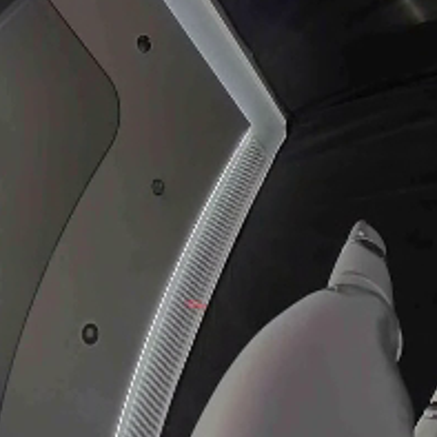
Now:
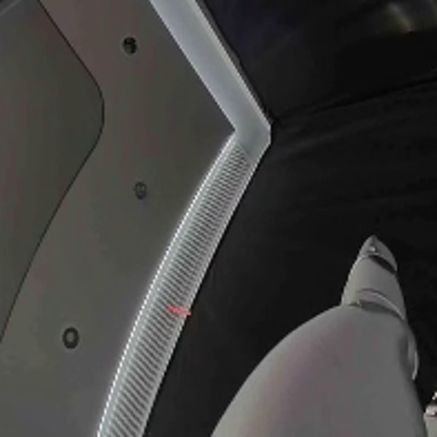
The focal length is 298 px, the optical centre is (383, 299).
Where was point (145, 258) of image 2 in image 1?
[163, 254]
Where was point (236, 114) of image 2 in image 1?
[251, 109]
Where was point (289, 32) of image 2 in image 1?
[303, 26]
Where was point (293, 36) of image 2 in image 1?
[308, 30]
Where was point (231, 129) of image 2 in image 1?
[247, 125]
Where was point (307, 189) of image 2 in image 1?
[325, 182]
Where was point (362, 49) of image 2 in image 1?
[377, 42]
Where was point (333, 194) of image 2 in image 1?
[352, 186]
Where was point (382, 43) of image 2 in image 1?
[397, 34]
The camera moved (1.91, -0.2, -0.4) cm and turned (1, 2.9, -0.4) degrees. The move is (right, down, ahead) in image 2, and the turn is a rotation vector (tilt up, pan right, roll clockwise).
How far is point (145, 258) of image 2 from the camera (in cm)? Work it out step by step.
Same point in image 1: (163, 254)
Lens distortion: too large to triangulate
Depth: about 105.7 cm
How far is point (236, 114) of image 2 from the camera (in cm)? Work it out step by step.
Same point in image 1: (251, 109)
Lens distortion: too large to triangulate
Depth: about 146.0 cm
